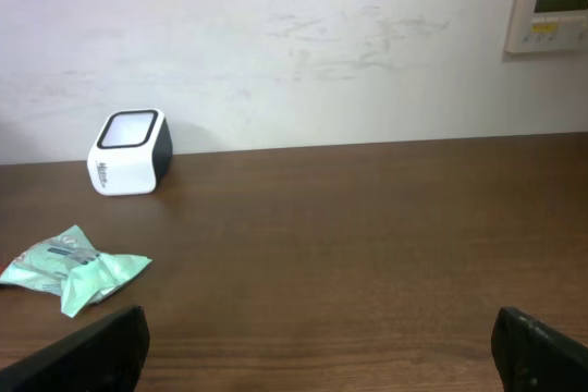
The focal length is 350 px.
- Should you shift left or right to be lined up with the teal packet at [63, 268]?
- Left
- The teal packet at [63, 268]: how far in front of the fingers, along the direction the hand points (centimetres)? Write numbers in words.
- Nineteen centimetres
